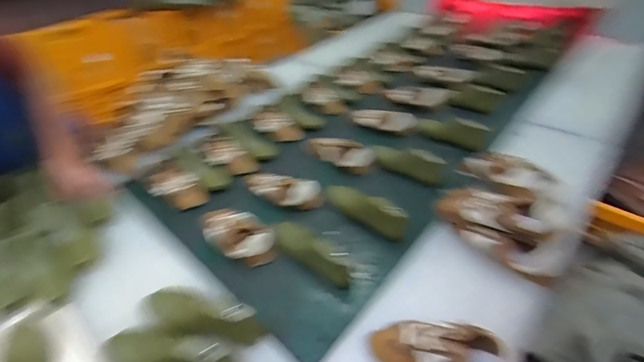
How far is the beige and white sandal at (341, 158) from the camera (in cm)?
106.8
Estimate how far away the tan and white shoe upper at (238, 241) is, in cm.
81.8
